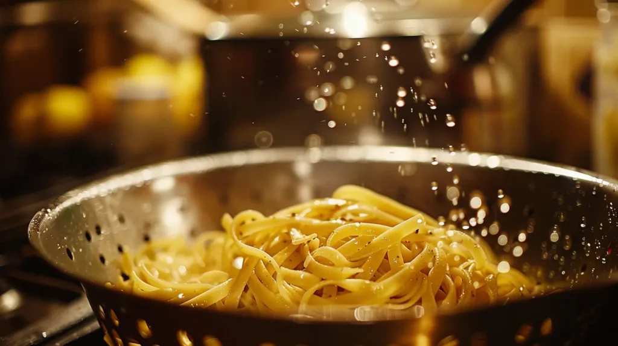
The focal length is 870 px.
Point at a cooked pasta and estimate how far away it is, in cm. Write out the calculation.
Pixel: (326, 262)
Endpoints: (122, 262), (539, 287)
Apparent span = sqrt((539 - 122)^2 + (287 - 262)^2) = 418 px
Actual span: about 17.5 cm
Distance = focal length * actual span / apparent span = 870 * 17.5 / 418 = 36.4 cm
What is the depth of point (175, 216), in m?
0.419
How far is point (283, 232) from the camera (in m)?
0.381
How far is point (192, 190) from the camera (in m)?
0.417
